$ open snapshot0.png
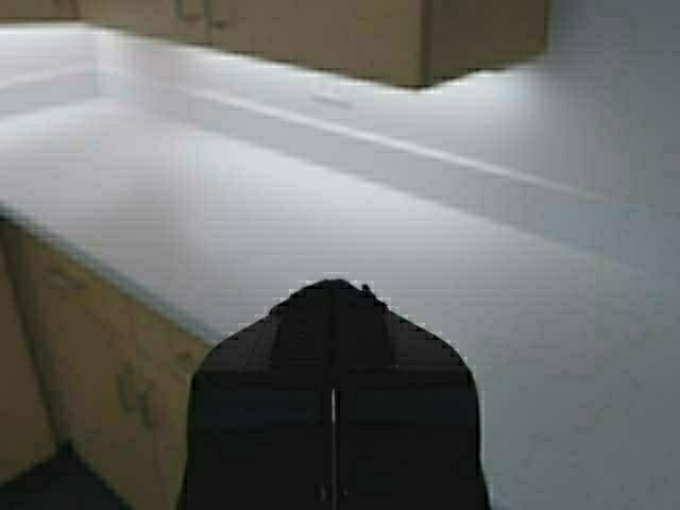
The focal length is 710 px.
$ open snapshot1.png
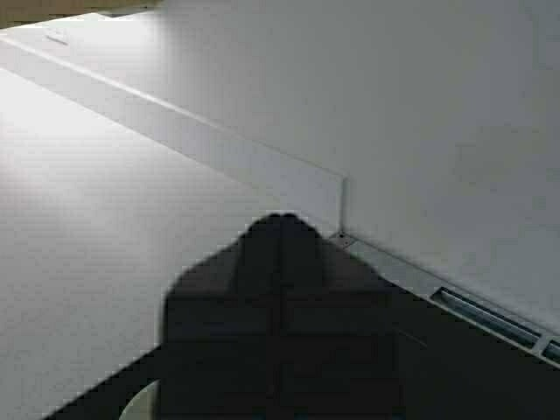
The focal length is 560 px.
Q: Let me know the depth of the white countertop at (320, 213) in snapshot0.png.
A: 1.3 meters
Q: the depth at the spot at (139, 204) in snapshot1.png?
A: 1.0 meters
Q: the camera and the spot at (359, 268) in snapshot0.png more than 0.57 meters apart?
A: Yes
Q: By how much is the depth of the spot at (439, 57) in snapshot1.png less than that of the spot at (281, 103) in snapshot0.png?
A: 0.8 meters
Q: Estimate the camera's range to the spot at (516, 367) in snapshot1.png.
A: 0.7 meters
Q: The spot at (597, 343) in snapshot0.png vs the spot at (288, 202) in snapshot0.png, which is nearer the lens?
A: The spot at (597, 343) in snapshot0.png
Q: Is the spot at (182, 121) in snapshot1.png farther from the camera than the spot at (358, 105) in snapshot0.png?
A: No
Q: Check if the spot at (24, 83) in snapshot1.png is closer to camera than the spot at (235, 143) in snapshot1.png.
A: No
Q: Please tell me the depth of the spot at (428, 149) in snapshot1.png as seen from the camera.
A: 0.8 meters
